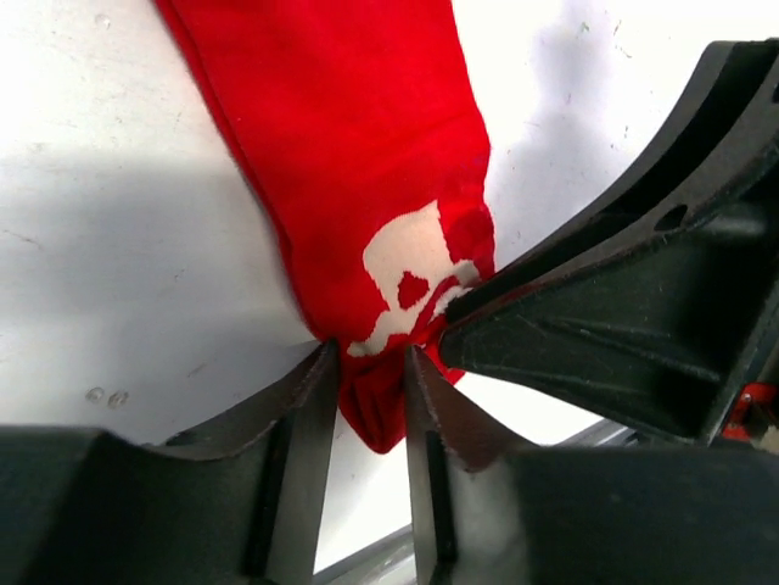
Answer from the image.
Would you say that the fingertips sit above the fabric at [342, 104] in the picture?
no

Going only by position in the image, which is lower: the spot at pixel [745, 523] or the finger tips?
the spot at pixel [745, 523]

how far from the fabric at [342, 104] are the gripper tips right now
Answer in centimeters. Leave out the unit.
7.4

